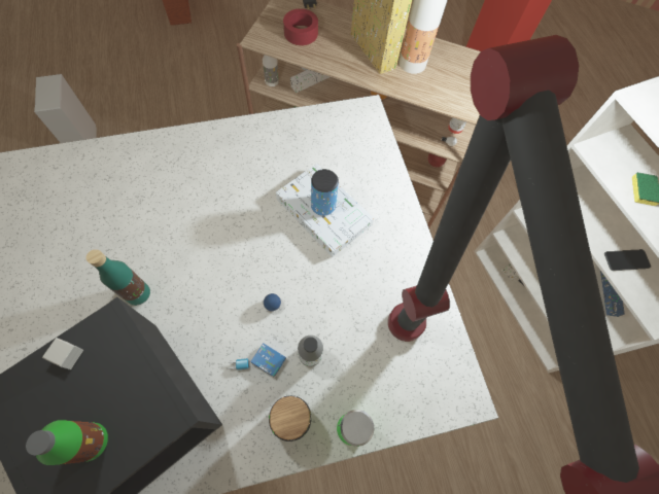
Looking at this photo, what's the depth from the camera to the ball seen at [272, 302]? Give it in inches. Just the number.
39.1

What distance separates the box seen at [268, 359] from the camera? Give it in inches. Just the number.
37.8

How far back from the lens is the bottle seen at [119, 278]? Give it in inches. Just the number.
34.9

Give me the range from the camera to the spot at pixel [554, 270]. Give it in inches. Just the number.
16.4

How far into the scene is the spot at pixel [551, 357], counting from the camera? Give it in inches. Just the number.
75.7

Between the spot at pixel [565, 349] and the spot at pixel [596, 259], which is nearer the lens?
spot at pixel [565, 349]

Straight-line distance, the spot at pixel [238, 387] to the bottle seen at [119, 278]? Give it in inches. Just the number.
13.7

